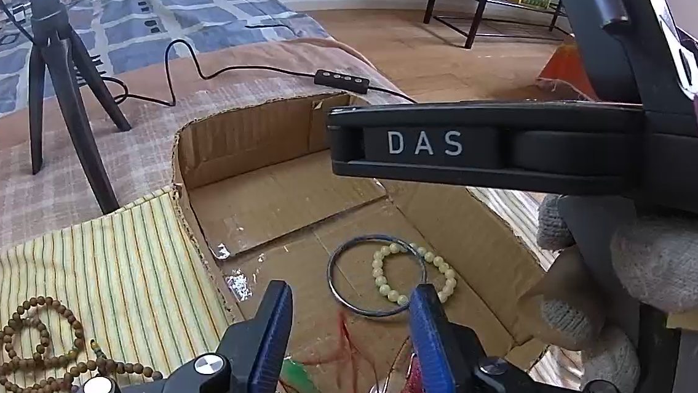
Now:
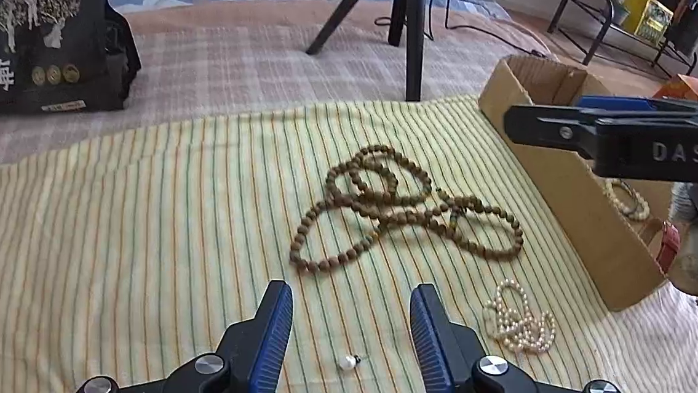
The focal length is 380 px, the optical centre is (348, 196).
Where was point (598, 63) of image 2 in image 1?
[485, 42]
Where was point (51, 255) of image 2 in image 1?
out of view
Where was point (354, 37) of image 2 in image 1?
hidden
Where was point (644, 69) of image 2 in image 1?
[541, 36]
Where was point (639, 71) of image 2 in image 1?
[536, 39]
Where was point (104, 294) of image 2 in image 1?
out of view
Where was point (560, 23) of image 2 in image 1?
[435, 10]
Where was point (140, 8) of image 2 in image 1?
out of view
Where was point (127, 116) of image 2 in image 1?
out of view
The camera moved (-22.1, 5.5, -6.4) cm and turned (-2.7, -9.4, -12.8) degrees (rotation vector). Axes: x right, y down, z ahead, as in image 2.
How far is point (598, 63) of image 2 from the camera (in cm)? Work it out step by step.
Match in image 1: (485, 42)
Lens distortion: too large to triangulate
Estimated depth ≈ 163.9 cm
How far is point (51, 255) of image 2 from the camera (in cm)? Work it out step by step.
Match in image 1: out of view, so can't triangulate
Estimated depth ≈ 18.5 cm
